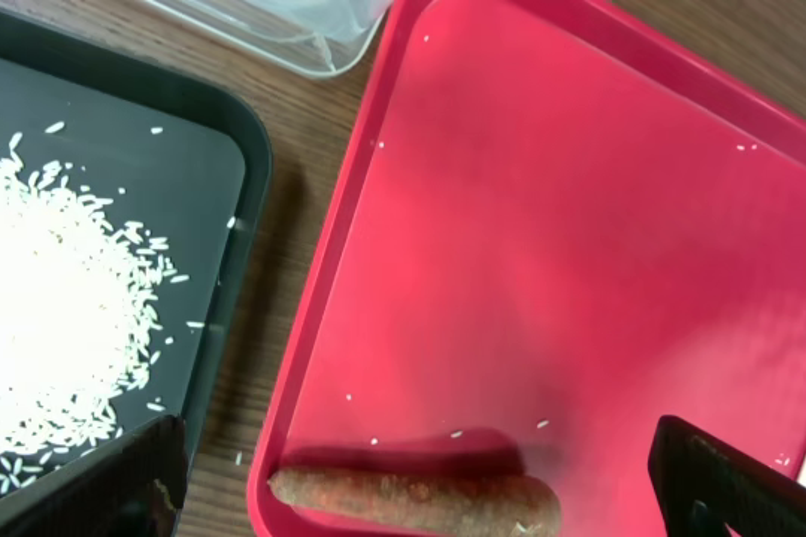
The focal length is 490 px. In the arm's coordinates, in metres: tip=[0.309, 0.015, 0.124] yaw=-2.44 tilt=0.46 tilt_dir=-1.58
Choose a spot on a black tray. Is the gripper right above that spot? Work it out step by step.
Black tray: at (193, 172)
Going straight down, the gripper lands at: (330, 309)
Error right in the picture ≈ -0.055 m
Error up in the picture ≈ 0.060 m
Picture right, in the arm's axes = (cos(yaw), sin(yaw)) = (cos(-2.44), sin(-2.44)) = (-0.764, -0.645)
Picture up, in the arm's axes = (-sin(yaw), cos(yaw)) = (0.645, -0.764)
Move = error right * picture right + error up * picture up = -0.055 * (-0.764, -0.645) + 0.060 * (0.645, -0.764) = (0.081, -0.010) m
New position = tip + move = (0.309, 0.015) + (0.081, -0.010) = (0.390, 0.005) m
Distance to move = sqrt(0.081^2 + (-0.010)^2) = 0.082 m
Lined up (within 0.02 m)? 0.082 >= 0.02, so no
